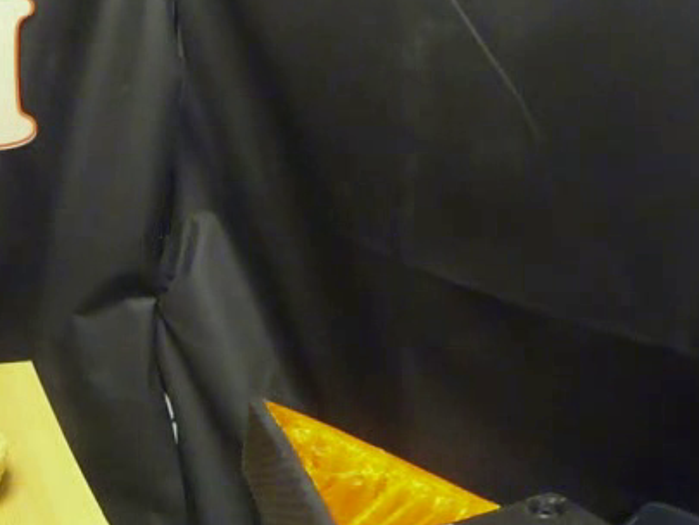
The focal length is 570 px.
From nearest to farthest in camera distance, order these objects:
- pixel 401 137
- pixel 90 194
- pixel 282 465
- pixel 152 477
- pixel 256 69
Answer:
pixel 282 465 < pixel 401 137 < pixel 256 69 < pixel 90 194 < pixel 152 477

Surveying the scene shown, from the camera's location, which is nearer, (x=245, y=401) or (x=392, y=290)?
(x=392, y=290)

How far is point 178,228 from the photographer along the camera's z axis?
95.7 cm

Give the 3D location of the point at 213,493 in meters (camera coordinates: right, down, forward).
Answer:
(-0.217, 0.517, 0.975)

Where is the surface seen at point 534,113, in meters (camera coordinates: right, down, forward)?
(0.169, -0.131, 0.444)

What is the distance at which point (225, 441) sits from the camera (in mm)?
951

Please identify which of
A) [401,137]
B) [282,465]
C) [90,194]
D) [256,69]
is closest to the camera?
[282,465]

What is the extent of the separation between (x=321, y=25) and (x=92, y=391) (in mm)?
842

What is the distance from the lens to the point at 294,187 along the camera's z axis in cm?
72.5

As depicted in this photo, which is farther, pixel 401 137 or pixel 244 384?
pixel 244 384

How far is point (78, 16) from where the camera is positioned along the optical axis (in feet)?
2.481

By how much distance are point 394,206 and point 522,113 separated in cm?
19.2

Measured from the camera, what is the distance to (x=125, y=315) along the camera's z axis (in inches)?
37.64

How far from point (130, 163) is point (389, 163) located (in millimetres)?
524

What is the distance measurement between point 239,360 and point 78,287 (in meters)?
0.332

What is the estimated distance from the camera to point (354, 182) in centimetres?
62.9

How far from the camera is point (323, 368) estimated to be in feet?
2.530

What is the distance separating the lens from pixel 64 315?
2.984 ft

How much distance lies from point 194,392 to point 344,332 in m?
0.398

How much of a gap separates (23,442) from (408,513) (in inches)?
26.02

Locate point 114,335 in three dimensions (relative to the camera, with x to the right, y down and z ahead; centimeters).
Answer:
(-42.8, 16.6, 95.2)

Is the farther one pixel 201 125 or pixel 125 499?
pixel 125 499

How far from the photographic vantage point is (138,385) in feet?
3.205
